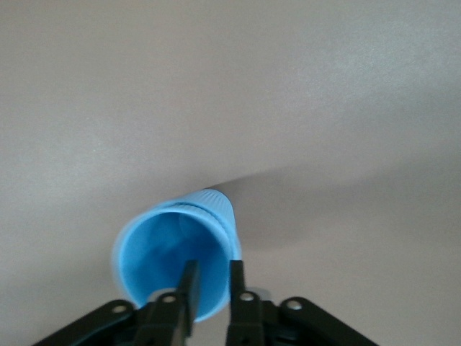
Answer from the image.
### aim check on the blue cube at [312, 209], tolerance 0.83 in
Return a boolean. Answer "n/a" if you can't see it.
n/a

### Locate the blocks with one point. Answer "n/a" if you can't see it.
n/a

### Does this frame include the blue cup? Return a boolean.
true

